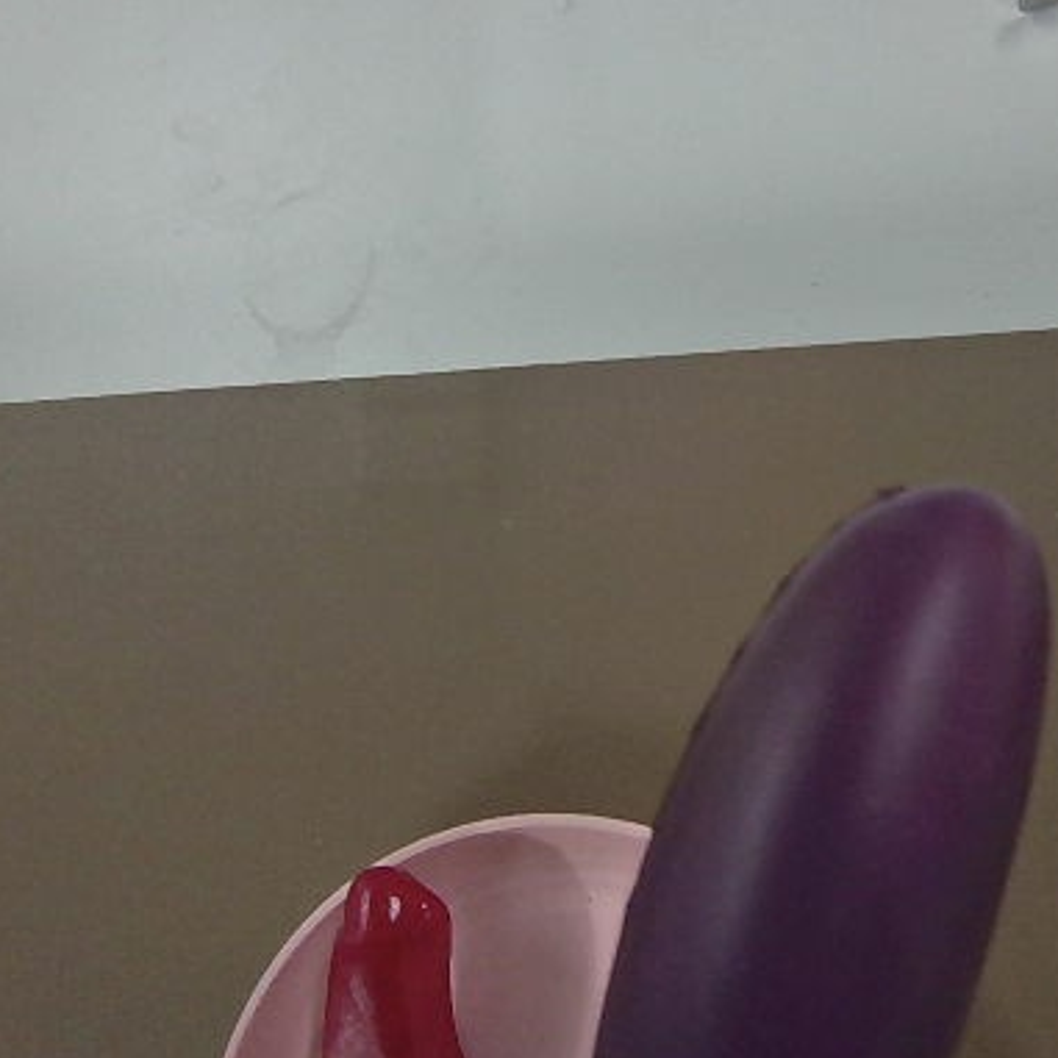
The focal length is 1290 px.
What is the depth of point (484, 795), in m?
0.358
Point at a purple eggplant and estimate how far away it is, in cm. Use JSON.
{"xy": [831, 851], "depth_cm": 12.3}
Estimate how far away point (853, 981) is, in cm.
12.2
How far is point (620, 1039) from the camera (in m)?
0.135
